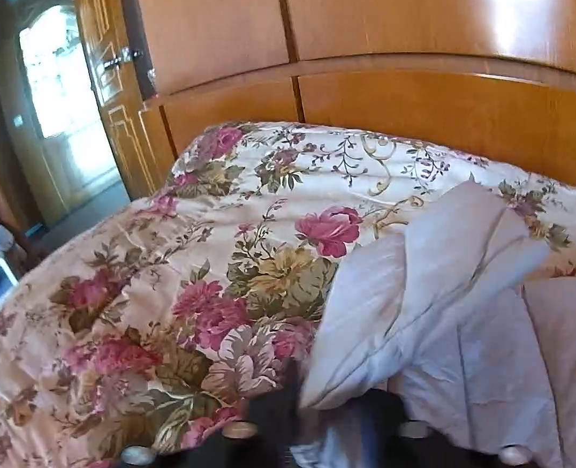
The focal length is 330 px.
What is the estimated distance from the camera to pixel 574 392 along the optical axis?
9.1cm

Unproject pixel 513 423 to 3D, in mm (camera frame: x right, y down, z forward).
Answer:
(92, 74, 94)

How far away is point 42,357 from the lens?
0.648 ft

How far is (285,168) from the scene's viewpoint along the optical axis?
36.9cm

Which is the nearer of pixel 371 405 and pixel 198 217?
pixel 371 405

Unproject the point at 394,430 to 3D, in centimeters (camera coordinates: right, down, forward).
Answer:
(2.6, 4.8, 6.7)

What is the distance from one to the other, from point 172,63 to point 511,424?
0.75 m

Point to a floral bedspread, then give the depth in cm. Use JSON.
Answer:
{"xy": [139, 304], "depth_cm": 24.1}

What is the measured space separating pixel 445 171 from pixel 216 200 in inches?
9.67

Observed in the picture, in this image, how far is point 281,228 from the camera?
289 mm

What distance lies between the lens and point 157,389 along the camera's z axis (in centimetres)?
17.1

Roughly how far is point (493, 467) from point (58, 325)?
11.67 inches

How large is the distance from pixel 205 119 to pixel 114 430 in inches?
22.82

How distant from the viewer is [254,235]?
0.951ft

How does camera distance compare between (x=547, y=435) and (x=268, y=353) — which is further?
(x=268, y=353)

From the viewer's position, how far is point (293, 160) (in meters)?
0.38

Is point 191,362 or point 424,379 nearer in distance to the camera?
point 424,379

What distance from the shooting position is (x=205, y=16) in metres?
0.49

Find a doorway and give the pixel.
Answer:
(48, 90)
